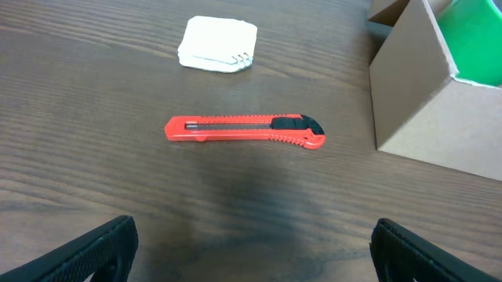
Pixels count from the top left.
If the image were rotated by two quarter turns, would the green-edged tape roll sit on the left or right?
Left

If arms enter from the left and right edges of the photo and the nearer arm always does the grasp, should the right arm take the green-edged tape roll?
Yes

